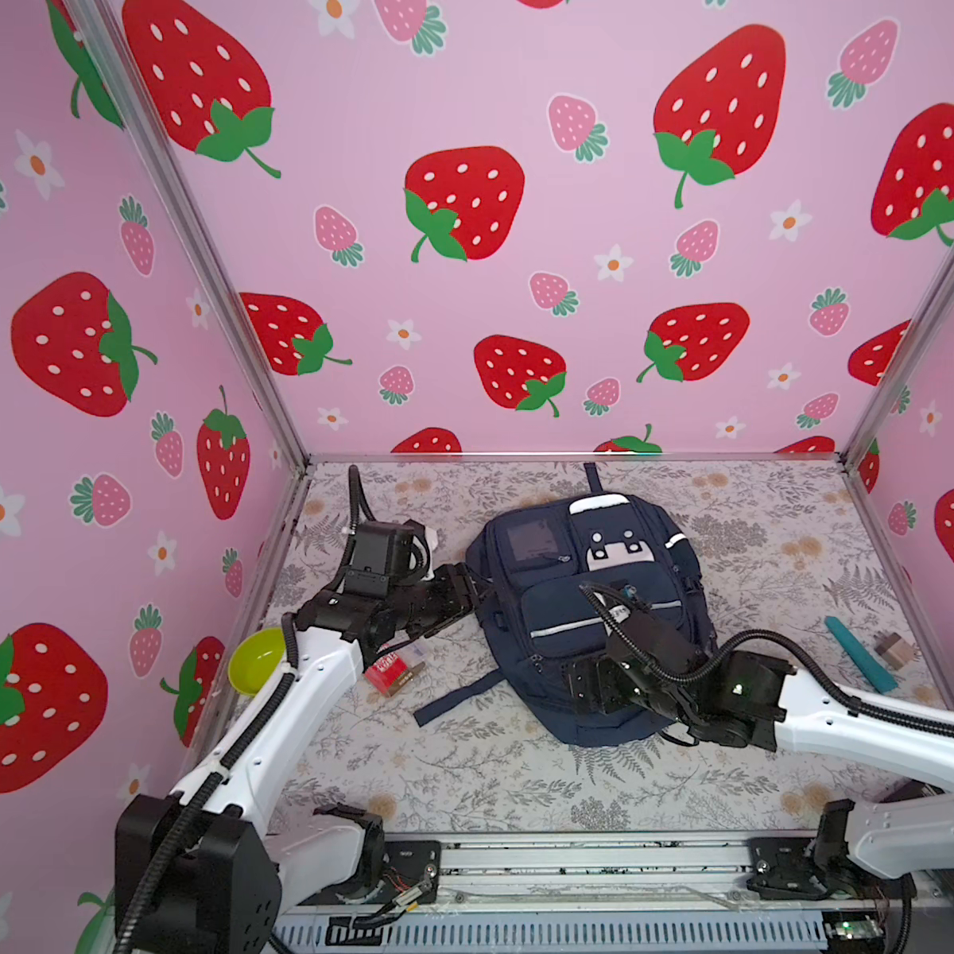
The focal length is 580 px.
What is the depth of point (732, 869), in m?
0.767
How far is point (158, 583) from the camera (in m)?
0.833
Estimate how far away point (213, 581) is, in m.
0.996
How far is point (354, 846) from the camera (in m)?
0.634
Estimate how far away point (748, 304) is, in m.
1.023
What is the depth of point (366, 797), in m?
0.819
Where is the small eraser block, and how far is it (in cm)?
(898, 652), 93.4 cm
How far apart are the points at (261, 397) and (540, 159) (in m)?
0.670
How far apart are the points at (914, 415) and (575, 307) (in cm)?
66.4
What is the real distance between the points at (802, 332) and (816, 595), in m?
0.476
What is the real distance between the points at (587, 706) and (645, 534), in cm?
41.1
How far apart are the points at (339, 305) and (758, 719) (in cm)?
92.6
